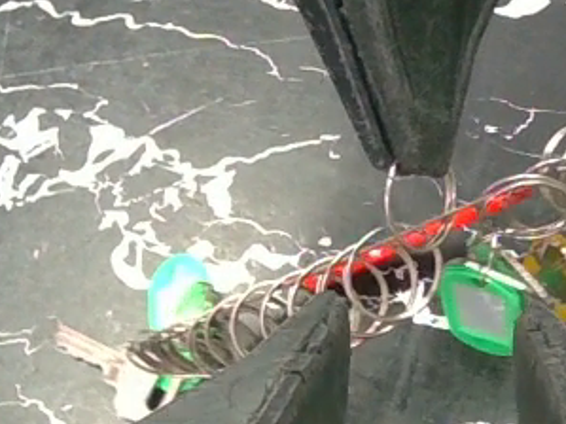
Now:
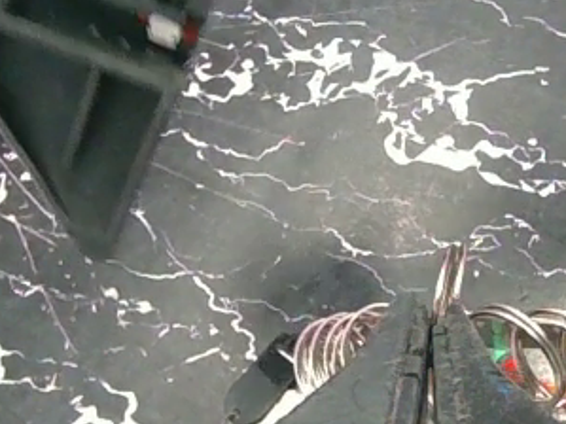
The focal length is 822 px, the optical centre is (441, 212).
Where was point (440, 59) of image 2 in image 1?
[186, 131]
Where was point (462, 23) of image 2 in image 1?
[216, 80]
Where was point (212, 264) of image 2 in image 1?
out of view
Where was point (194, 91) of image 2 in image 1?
out of view
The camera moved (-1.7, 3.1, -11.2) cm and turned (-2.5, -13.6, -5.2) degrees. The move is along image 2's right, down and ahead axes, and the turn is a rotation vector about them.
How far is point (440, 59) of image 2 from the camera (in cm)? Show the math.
Same point in image 1: (186, 131)
Lens distortion: small
Corrected for the turn = (186, 131) rotated by (2.5, 13.6, 5.2) degrees = (397, 85)
Shift in x = 397 - 440 = -43 px
Pixels from centre = 397 - 441 = -44 px
Depth = (focal length * move right - pixels from centre * move ahead) / shift = (822 * (-1.7) - (-44) * (-11.2)) / (-43) = (-1397.4 - 492.8) / (-43) = -1890.2 / (-43) = 44.0 cm
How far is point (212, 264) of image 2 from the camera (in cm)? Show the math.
Same point in image 1: out of view, so can't triangulate
Depth by eye ~ 40.5 cm
